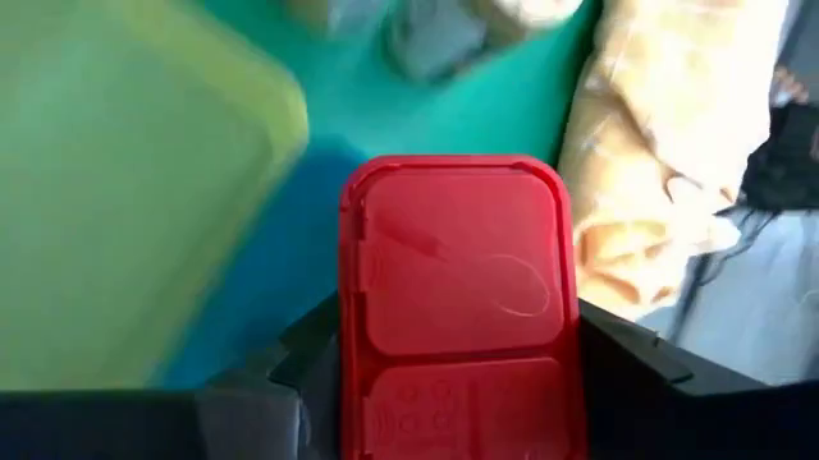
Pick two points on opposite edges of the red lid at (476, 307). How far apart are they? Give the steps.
Actual size ~ 4.7 cm
Edges: (339, 307), (577, 307)
Size in the image = 577 - 339 = 238 px
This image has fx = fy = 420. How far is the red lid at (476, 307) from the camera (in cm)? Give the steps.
Depth = focal length * actual size / size in the image = 420 * 4.7 / 238 = 8.3 cm
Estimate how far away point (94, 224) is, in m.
0.206
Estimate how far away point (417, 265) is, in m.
0.080
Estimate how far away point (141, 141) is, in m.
0.213
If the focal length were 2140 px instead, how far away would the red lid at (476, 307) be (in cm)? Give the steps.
Depth = focal length * actual size / size in the image = 2140 * 4.7 / 238 = 42.3 cm
